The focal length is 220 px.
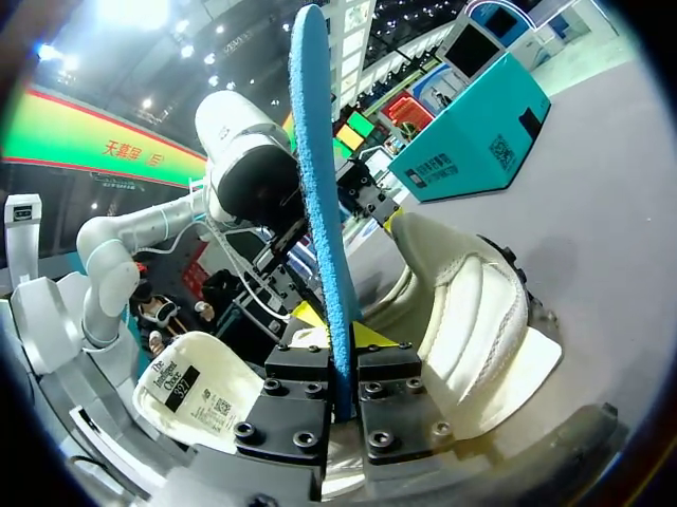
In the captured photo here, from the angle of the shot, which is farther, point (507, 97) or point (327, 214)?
point (507, 97)

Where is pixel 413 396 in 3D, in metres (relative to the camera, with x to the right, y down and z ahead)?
(0.024, 0.053, 0.061)

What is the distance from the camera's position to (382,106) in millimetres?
6826

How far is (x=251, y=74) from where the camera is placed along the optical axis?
14.436ft

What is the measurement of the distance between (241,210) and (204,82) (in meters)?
6.201

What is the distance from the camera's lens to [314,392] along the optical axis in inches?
2.51

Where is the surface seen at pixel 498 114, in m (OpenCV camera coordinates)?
(0.236, -0.196, 0.238)

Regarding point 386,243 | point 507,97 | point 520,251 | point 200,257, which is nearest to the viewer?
point 520,251

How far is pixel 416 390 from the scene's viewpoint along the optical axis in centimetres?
6.3

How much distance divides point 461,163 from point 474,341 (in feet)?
1.027

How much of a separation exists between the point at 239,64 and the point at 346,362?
6.528 metres

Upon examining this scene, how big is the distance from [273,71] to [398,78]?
180.17 inches

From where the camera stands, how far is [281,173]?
16.7 centimetres

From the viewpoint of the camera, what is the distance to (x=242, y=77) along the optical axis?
4.312m

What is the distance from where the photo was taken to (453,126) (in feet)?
0.819

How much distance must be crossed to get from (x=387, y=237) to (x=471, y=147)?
40.5cm

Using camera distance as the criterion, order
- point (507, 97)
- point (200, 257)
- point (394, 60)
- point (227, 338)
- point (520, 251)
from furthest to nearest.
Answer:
point (394, 60) → point (200, 257) → point (227, 338) → point (507, 97) → point (520, 251)

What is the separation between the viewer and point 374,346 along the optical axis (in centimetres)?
8.6

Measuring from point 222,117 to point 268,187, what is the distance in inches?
6.22

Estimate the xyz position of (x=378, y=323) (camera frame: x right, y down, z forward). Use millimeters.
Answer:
(23, 54, 142)

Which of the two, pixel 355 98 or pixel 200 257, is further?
pixel 355 98

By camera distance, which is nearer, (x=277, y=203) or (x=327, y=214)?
(x=327, y=214)

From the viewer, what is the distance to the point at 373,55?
5848mm
